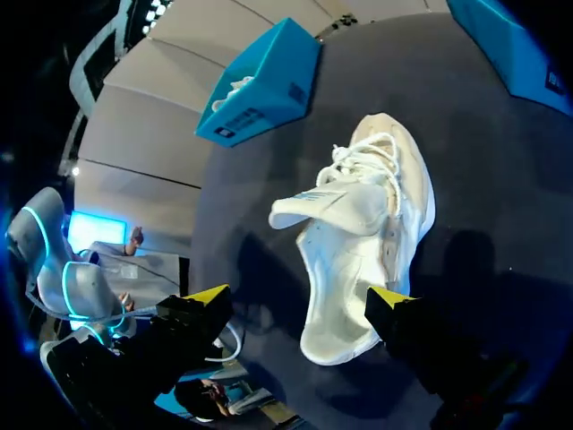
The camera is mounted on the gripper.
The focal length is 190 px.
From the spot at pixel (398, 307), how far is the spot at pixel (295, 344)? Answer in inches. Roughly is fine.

That's roughly 11in.

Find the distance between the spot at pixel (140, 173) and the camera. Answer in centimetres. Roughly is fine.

Its depth is about 118cm.

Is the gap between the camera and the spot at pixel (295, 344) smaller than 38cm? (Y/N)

Y.

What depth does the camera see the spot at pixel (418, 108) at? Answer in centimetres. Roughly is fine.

Maybe 20cm.

